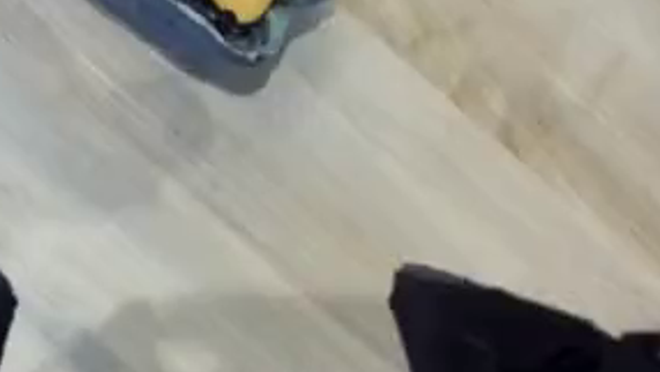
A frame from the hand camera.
[request] From where this photo was taken, how far away is the spot at pixel x=81, y=82?
[reply] approx. 453 mm
[request] Determine whether the spot at pixel x=310, y=3 is positioned at a distance of less than 200 mm from the camera.
[reply] nope
[request] Straight-line distance, the spot at pixel x=81, y=82 to the spot at pixel x=375, y=202?
[reply] approx. 175 mm
[request] How far back is the spot at pixel x=615, y=24 relative to the spot at pixel x=33, y=350, as seen by the camera?
[reply] approx. 83 mm
[request] How much distance lies between the spot at pixel x=615, y=24 and the spot at pixel x=33, y=350, point to point?
[reply] approx. 375 mm
[request] Can you tell if the spot at pixel x=626, y=12 is more than 200 mm away from the camera?
[reply] yep
